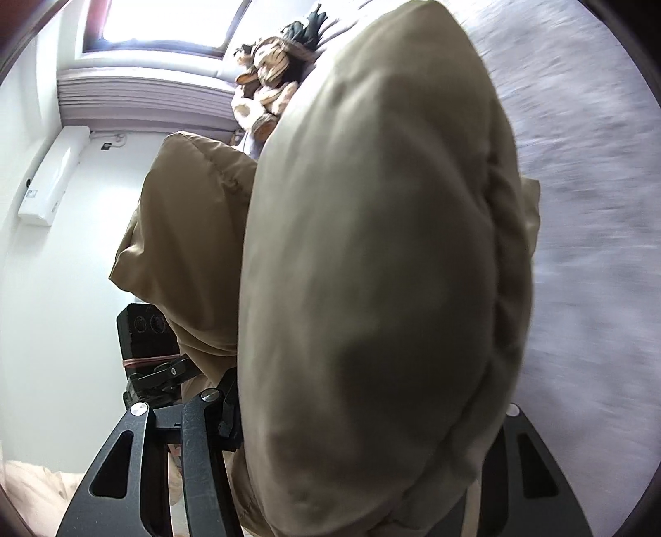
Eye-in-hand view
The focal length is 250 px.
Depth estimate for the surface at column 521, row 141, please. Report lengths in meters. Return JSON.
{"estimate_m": 0.120}
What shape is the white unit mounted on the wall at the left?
a long rectangular box
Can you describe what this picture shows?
A sideways view of a bedroom shows a black gripper by khaki pillows on a soft grey cover, with a window and a white wall unit in the background.
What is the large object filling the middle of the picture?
a khaki pillow
